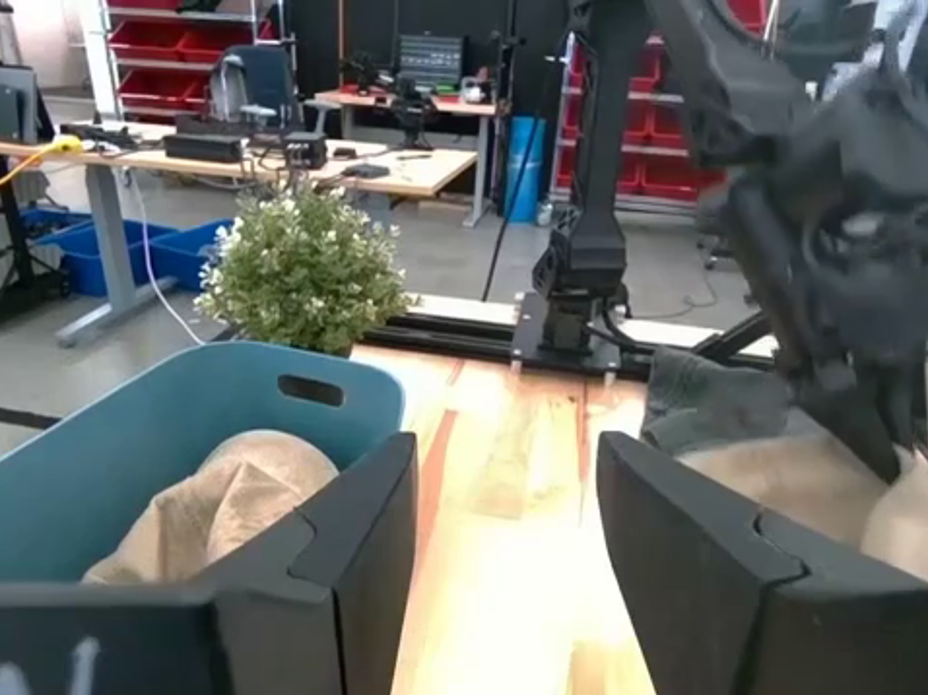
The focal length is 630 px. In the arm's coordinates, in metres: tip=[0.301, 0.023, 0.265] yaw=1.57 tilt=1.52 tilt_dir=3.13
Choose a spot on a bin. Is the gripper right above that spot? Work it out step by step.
Bin: at (41, 515)
Where the gripper would land: below the picture
Error right in the picture ≈ -0.243 m
Error up in the picture ≈ 0.211 m
Picture right, in the arm's axes = (cos(yaw), sin(yaw)) = (cos(1.57), sin(1.57)) = (0.001, 1.000)
Picture up, in the arm's axes = (-sin(yaw), cos(yaw)) = (-1.000, 0.001)
Move = error right × picture right + error up × picture up = -0.243 × (0.001, 1.000) + 0.211 × (-1.000, 0.001) = (-0.211, -0.243) m
Target = tip + move = (0.301, 0.023) + (-0.211, -0.243) = (0.090, -0.220) m
Distance to move = √((-0.211)² + (-0.243)²) = 0.322 m
Lined up (within 0.02 m)? 0.322 ≥ 0.02, so no
